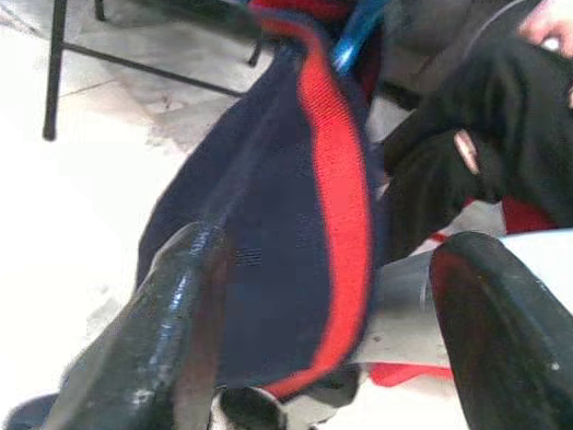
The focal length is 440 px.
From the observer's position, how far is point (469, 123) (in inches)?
23.02

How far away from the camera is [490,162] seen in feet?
1.93

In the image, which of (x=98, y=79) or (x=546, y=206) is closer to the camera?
(x=546, y=206)

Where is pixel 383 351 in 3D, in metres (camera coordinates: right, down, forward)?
(0.084, 0.119, 0.370)

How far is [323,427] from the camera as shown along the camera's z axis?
78.3 centimetres

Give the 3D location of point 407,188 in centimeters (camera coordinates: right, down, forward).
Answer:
(18.3, -3.9, 65.9)

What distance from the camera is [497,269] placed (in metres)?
0.08

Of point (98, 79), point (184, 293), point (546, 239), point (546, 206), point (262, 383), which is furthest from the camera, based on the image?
point (98, 79)

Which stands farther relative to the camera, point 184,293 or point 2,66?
point 2,66

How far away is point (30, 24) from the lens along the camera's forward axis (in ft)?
3.24

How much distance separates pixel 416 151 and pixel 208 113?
22.49 inches

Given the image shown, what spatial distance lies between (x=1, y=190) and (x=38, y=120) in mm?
172

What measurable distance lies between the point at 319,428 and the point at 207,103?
75.9cm

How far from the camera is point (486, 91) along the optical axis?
557 millimetres

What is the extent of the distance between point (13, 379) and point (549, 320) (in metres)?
0.76

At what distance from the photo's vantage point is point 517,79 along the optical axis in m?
0.54

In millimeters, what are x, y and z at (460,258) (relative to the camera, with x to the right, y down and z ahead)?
(35, 9, 87)

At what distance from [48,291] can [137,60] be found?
58.4cm

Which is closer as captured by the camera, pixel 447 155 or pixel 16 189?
pixel 447 155

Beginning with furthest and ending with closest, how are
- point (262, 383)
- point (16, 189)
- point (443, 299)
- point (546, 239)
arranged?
1. point (16, 189)
2. point (546, 239)
3. point (262, 383)
4. point (443, 299)

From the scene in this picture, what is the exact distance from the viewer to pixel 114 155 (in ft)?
2.93

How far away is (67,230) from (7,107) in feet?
0.96

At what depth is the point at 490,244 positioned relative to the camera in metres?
0.09
